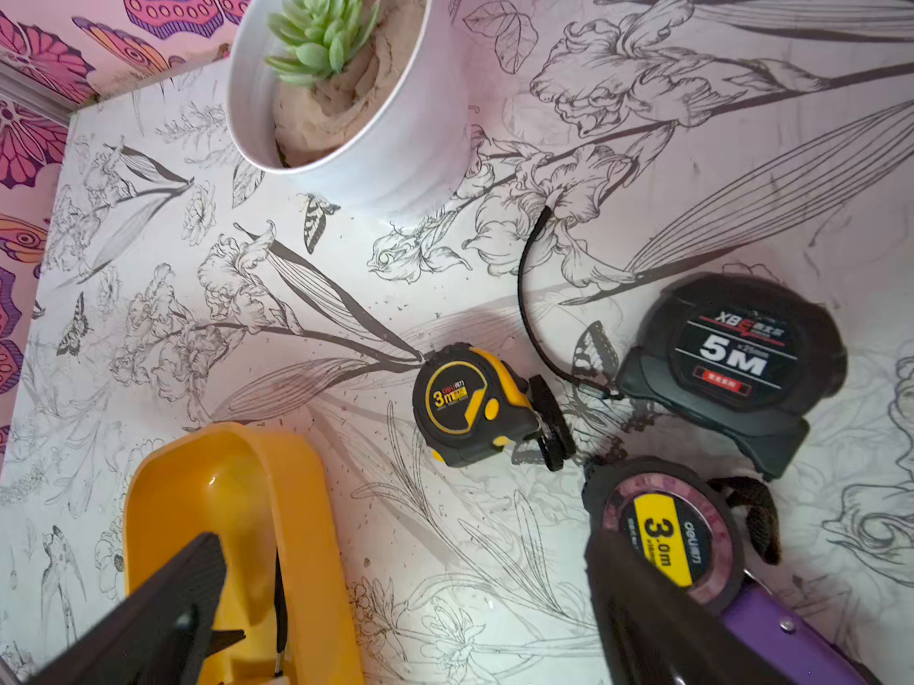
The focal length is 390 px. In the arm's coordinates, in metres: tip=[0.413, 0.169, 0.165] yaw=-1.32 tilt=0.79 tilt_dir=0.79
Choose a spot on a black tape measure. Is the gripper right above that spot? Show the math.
Black tape measure: pixel (480, 410)
Going straight down, the gripper lands at: (523, 475)
Gap right in the picture ≈ -0.014 m
Gap up in the picture ≈ 0.035 m
Picture right, in the arm's axes = (cos(yaw), sin(yaw)) = (cos(-1.32), sin(-1.32)) = (0.248, -0.969)
Picture up, in the arm's axes = (-sin(yaw), cos(yaw)) = (0.969, 0.248)
Move = gap right · picture right + gap up · picture up = -0.014 · (0.248, -0.969) + 0.035 · (0.969, 0.248) = (0.030, 0.022) m
Target = tip + move = (0.413, 0.169) + (0.030, 0.022) = (0.443, 0.191) m
Length of the move = √(0.030² + 0.022²) = 0.037 m
Lined up (within 0.02 m)? 0.037 ≥ 0.02, so no
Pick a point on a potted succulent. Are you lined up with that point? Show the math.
Potted succulent: pixel (347, 91)
Going straight down, the gripper lands at: (523, 475)
Gap right in the picture ≈ -0.060 m
Gap up in the picture ≈ 0.182 m
Picture right, in the arm's axes = (cos(yaw), sin(yaw)) = (cos(-1.32), sin(-1.32)) = (0.248, -0.969)
Picture up, in the arm's axes = (-sin(yaw), cos(yaw)) = (0.969, 0.248)
Move = gap right · picture right + gap up · picture up = -0.060 · (0.248, -0.969) + 0.182 · (0.969, 0.248) = (0.161, 0.103) m
Target = tip + move = (0.413, 0.169) + (0.161, 0.103) = (0.574, 0.272) m
Length of the move = √(0.161² + 0.103²) = 0.191 m
Lined up (within 0.02 m)? 0.191 ≥ 0.02, so no
